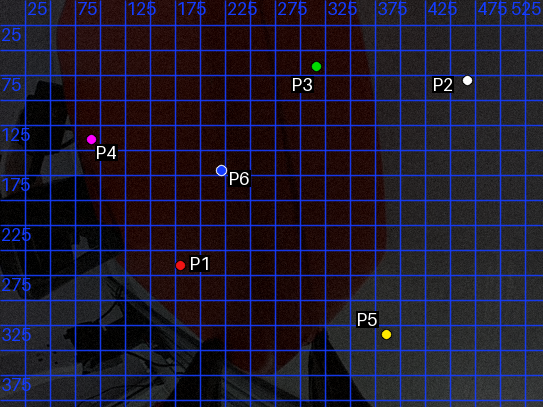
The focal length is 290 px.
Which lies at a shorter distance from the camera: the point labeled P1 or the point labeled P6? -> The point labeled P6 is closer to the camera.
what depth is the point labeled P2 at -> About 65 mm.
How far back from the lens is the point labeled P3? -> 69 mm, roughly.
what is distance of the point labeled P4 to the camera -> Estimated at 132 mm.
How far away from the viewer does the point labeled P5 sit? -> 119 mm, roughly.
